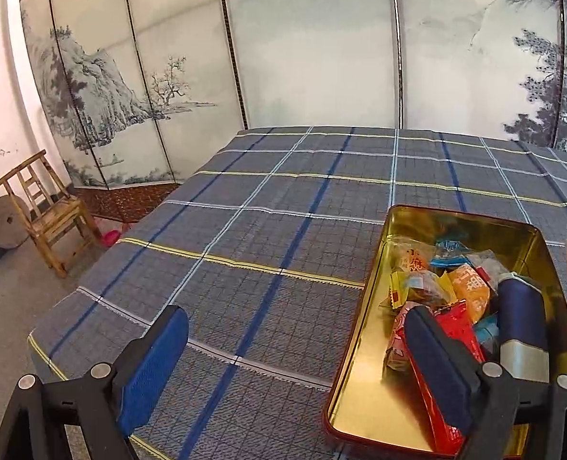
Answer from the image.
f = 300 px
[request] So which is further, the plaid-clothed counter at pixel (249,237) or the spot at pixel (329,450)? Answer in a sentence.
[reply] The plaid-clothed counter at pixel (249,237) is farther.
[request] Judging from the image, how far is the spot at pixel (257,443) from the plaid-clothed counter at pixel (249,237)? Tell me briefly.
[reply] Roughly 9.5 inches.
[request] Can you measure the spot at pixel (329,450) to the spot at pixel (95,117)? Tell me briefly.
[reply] About 61.1 inches apart.
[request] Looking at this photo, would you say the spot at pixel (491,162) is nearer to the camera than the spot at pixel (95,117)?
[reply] yep
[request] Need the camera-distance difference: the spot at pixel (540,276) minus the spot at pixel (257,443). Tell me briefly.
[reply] 1.3 inches behind.
